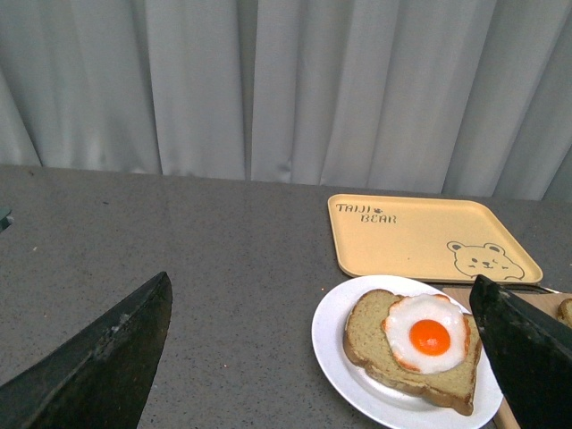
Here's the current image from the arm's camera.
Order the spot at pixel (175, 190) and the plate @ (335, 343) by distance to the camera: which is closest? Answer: plate @ (335, 343)
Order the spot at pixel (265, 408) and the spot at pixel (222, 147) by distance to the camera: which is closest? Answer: spot at pixel (265, 408)
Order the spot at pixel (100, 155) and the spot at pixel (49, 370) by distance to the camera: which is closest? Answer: spot at pixel (49, 370)
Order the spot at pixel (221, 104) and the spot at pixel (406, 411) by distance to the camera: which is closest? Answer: spot at pixel (406, 411)
